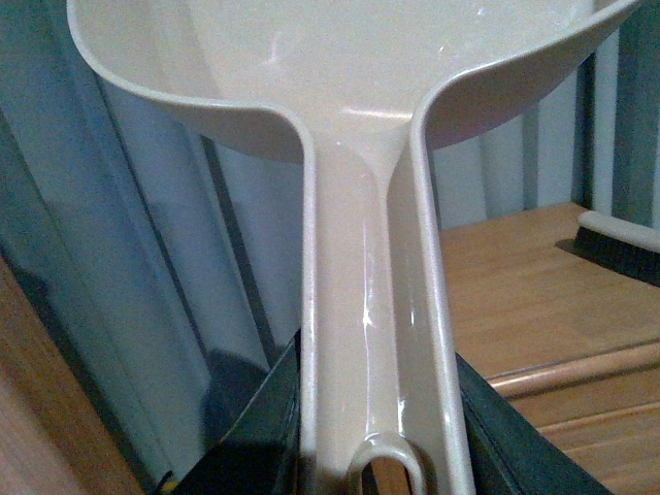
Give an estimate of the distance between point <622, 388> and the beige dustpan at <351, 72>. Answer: 46.8 cm
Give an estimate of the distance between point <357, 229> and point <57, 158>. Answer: 70.9 cm
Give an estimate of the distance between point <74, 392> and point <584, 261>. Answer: 64.5 cm
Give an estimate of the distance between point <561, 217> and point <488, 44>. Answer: 67.0 cm
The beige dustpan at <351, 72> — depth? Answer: 17.9 cm or so.
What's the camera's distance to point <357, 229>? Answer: Point <357, 229> sits about 10.3 cm away.
